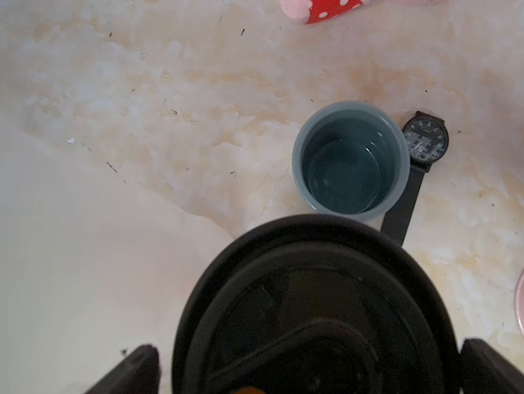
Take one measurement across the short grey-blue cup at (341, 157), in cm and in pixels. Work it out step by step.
Physical size ~ 7.6 cm
Endpoints: (293, 147), (409, 172)
Size in the image = sqrt((409 - 293)**2 + (172 - 147)**2) = 119 px
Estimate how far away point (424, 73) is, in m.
0.284
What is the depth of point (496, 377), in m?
0.079
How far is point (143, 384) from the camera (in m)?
0.089
